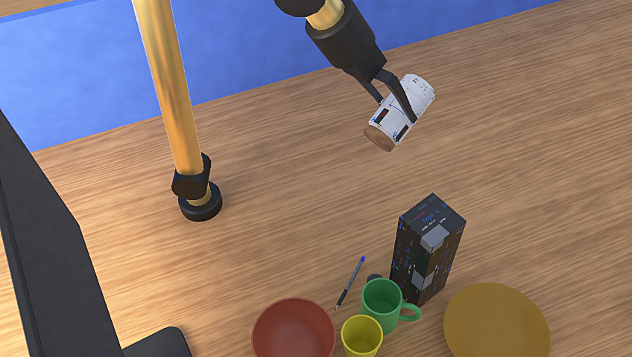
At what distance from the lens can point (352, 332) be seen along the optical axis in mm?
927

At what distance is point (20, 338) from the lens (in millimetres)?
981

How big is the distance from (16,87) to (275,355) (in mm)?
753

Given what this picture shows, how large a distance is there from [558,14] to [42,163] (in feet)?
4.510

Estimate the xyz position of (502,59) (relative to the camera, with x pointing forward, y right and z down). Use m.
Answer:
(1.401, 0.476, -0.303)

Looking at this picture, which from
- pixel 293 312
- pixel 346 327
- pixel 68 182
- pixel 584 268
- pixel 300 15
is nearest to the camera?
pixel 300 15

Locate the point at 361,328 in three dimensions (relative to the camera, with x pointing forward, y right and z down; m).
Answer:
(0.925, 0.077, 0.253)

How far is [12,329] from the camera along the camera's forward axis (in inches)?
39.06

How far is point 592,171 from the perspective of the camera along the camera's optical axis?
1173mm

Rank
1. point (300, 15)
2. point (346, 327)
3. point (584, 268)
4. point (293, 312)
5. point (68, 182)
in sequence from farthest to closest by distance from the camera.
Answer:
point (68, 182) → point (584, 268) → point (293, 312) → point (346, 327) → point (300, 15)

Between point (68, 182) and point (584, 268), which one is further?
point (68, 182)

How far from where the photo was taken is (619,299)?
99.3 centimetres

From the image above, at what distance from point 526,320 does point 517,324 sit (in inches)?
0.66

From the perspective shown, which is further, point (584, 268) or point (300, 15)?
point (584, 268)

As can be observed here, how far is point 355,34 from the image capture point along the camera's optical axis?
72.9 cm

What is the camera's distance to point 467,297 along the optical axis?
986 millimetres

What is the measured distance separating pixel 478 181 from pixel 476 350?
1.223ft

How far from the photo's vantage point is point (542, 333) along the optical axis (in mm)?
939

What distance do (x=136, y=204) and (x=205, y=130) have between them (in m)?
0.241

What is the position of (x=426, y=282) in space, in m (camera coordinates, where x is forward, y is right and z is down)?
(0.913, 0.184, 0.173)

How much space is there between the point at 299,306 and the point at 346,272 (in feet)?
0.415

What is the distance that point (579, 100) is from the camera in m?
1.305

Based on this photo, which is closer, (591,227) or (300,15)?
(300,15)
